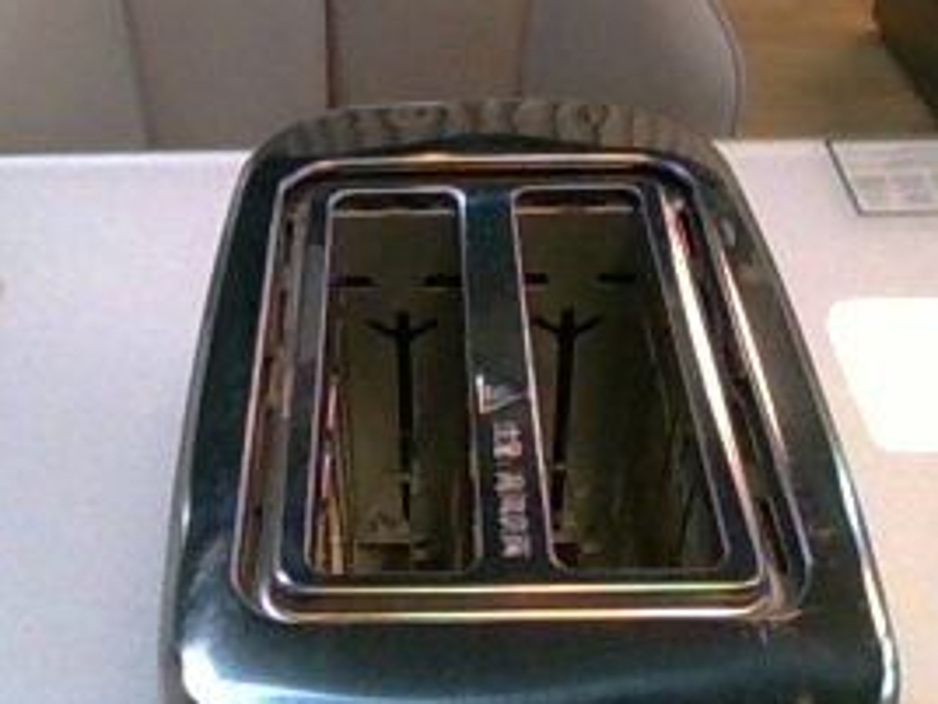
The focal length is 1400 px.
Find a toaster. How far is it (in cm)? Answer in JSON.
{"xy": [533, 684], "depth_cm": 27.2}
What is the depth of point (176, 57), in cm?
91.3
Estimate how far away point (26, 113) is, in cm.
85.0
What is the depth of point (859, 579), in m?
0.290
